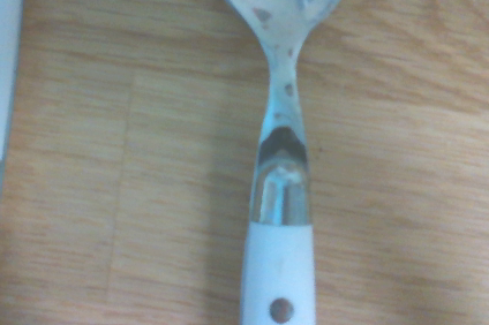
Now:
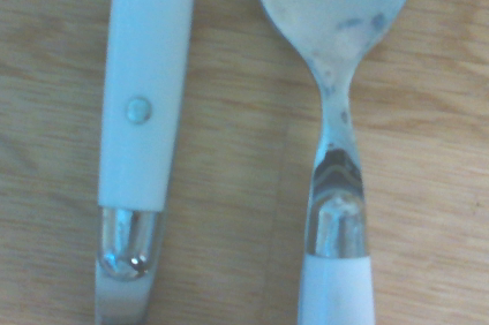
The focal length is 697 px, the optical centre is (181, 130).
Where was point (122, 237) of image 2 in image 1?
out of view
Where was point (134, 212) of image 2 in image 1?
out of view
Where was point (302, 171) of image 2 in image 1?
[148, 121]
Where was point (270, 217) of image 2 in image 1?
[117, 167]
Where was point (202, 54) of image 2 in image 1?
[46, 7]
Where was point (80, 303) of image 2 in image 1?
out of view
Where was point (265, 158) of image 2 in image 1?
[112, 109]
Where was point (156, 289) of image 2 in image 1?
[4, 241]
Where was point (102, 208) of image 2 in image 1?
out of view
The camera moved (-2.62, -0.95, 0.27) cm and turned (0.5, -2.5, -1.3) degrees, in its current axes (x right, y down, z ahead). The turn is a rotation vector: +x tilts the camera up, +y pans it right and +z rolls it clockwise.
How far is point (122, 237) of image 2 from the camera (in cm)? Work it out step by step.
Same point in image 1: out of view, so can't triangulate
Estimated depth: about 13.5 cm
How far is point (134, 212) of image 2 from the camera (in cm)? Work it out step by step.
Same point in image 1: out of view, so can't triangulate
Estimated depth: about 13.4 cm
